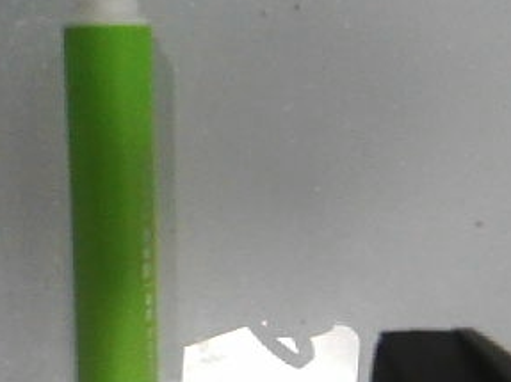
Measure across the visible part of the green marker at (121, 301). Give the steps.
True span ≈ 1.4 cm
Opposite edges: (75, 303), (155, 301)
Span in pixels = √((155 − 75)² + (303 − 301)²) = 80 px
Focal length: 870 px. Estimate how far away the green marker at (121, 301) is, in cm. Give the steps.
Depth = focal length × true span / span in pixels = 870 × 1.4 / 80 = 15.2 cm
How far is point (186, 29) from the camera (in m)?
0.162
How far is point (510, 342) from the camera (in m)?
0.170
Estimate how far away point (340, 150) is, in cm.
16.5
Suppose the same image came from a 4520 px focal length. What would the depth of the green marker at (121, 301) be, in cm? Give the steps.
Depth = focal length × true span / span in pixels = 4520 × 1.4 / 80 = 79.1 cm
